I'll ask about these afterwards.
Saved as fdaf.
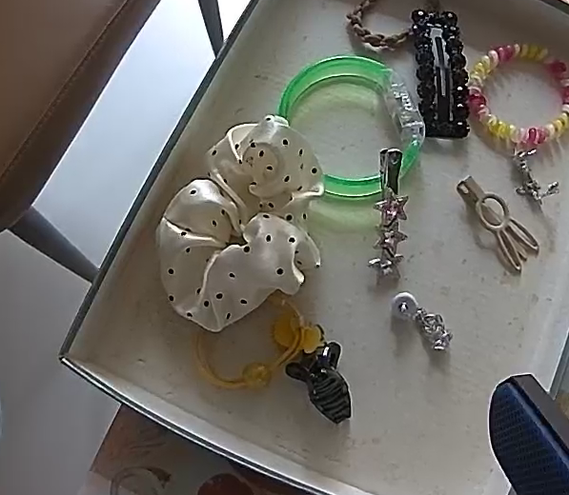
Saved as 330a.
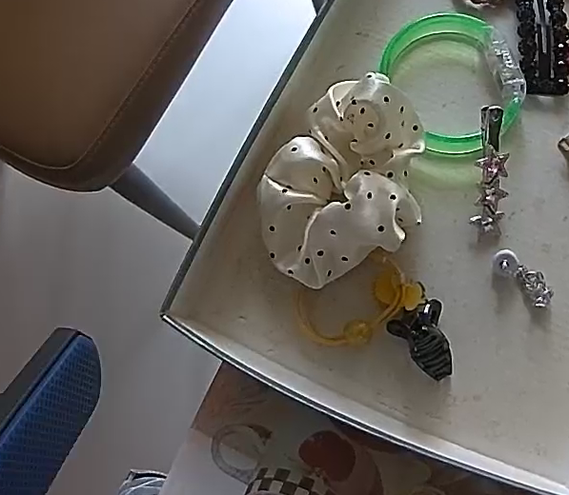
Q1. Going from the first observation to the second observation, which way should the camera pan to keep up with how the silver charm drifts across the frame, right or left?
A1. Right

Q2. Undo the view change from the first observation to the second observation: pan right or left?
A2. Right

